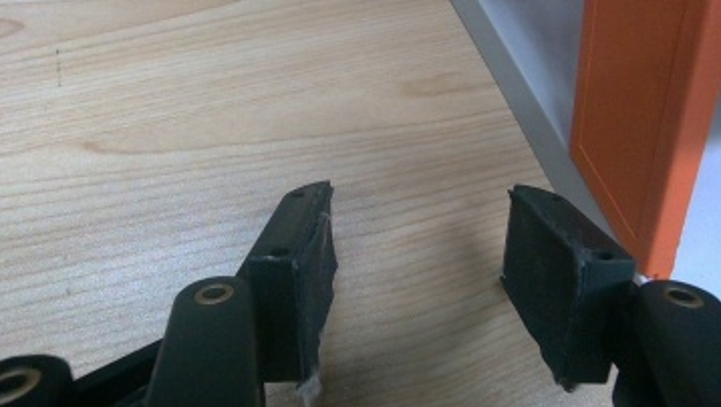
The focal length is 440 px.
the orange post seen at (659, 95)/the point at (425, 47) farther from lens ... The point at (425, 47).
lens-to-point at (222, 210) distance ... 11cm.
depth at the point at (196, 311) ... 6cm.
